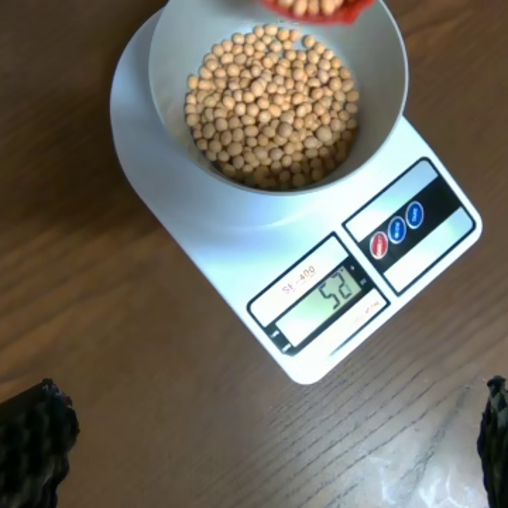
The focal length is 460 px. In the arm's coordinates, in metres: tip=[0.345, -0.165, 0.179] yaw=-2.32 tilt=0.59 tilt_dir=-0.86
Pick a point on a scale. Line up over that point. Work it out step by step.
Scale: pixel (236, 253)
Where the gripper would land: (258, 351)
Offset right in the picture: about -0.014 m
Offset up in the picture: about 0.056 m
Picture right, in the arm's axes = (cos(yaw), sin(yaw)) = (cos(-2.32), sin(-2.32)) = (-0.681, -0.732)
Picture up, in the arm's axes = (-sin(yaw), cos(yaw)) = (0.732, -0.681)
Move = offset right * picture right + offset up * picture up = -0.014 * (-0.681, -0.732) + 0.056 * (0.732, -0.681) = (0.051, -0.028) m
Goal = tip + move = (0.345, -0.165) + (0.051, -0.028) = (0.396, -0.193) m
Length of the move = sqrt(0.051^2 + (-0.028)^2) = 0.058 m
Lined up before moving (within 0.02 m)? 0.058 >= 0.02, so no
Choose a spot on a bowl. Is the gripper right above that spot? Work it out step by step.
Bowl: pixel (385, 78)
Where the gripper would land: (258, 351)
Offset right in the picture: about 0.059 m
Offset up in the picture: about 0.138 m
Picture right, in the arm's axes = (cos(yaw), sin(yaw)) = (cos(-2.32), sin(-2.32)) = (-0.681, -0.732)
Picture up, in the arm's axes = (-sin(yaw), cos(yaw)) = (0.732, -0.681)
Move = offset right * picture right + offset up * picture up = 0.059 * (-0.681, -0.732) + 0.138 * (0.732, -0.681) = (0.061, -0.137) m
Goal = tip + move = (0.345, -0.165) + (0.061, -0.137) = (0.406, -0.302) m
Length of the move = sqrt(0.061^2 + (-0.137)^2) = 0.150 m
Lined up (within 0.02 m)? 0.150 >= 0.02, so no
